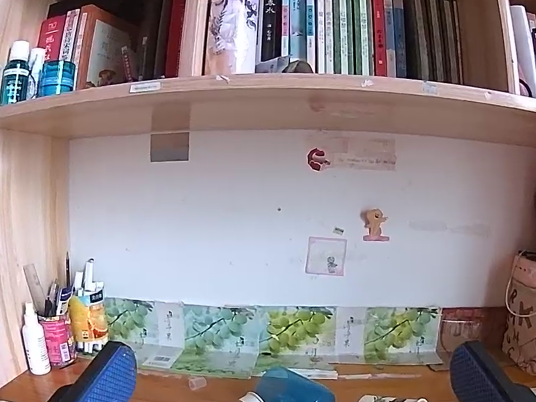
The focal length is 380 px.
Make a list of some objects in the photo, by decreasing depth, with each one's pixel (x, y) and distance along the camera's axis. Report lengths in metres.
1. white cylindrical bottle: [33, 335]; 0.541 m
2. book: [51, 33]; 0.526 m

